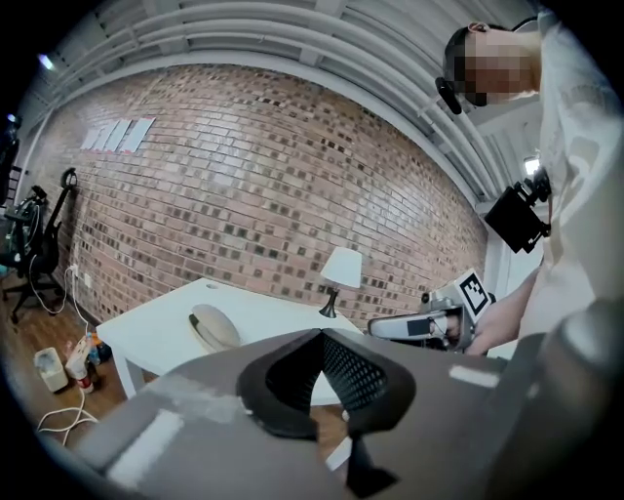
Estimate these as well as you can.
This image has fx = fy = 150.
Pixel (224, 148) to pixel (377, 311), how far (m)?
1.424 metres.

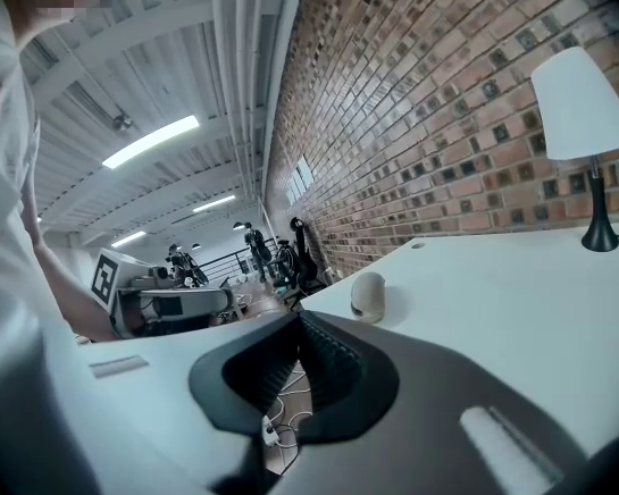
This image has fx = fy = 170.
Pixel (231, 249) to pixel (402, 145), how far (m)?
4.225 metres.

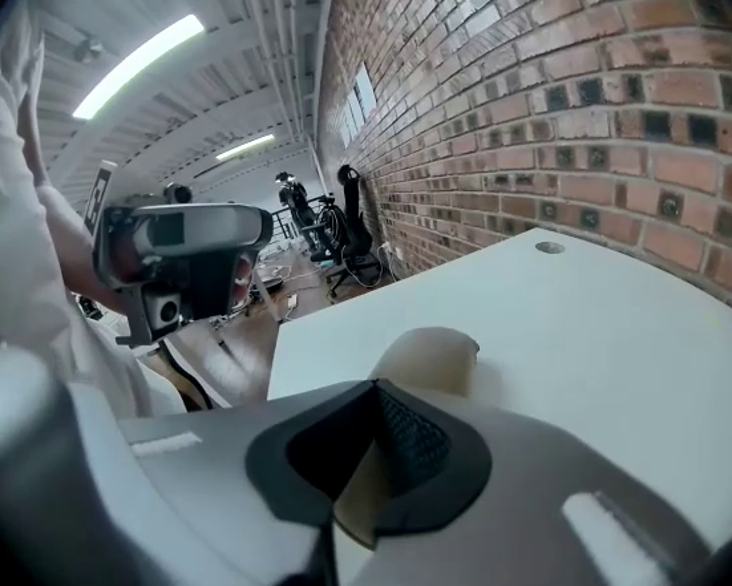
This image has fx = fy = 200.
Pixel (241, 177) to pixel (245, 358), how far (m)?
3.659 metres.

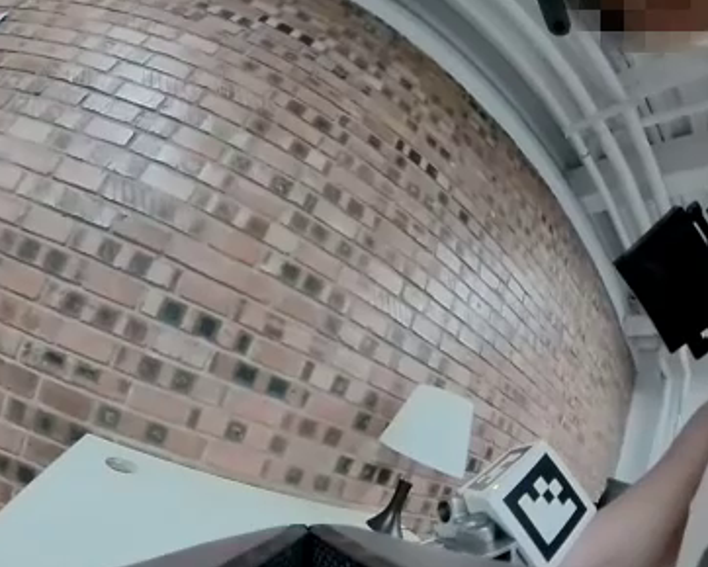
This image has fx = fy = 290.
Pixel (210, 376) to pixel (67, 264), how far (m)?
0.362 metres.

